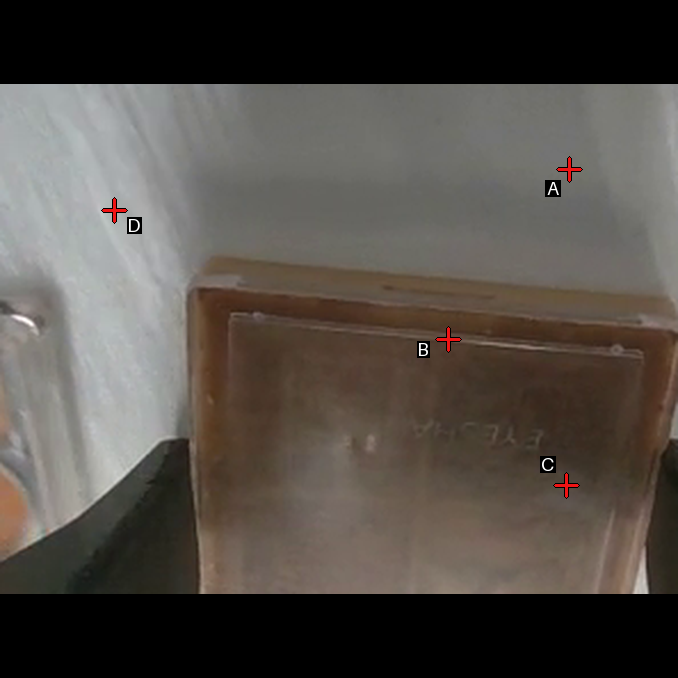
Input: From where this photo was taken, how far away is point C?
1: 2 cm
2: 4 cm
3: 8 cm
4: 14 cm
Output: 4
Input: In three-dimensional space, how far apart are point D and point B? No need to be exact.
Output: 5 cm
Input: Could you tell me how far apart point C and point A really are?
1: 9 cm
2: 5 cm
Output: 2
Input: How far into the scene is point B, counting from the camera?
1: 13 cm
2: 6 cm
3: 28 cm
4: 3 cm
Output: 1
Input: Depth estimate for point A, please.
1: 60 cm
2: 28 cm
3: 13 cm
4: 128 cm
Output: 3
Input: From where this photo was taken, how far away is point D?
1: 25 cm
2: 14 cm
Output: 2
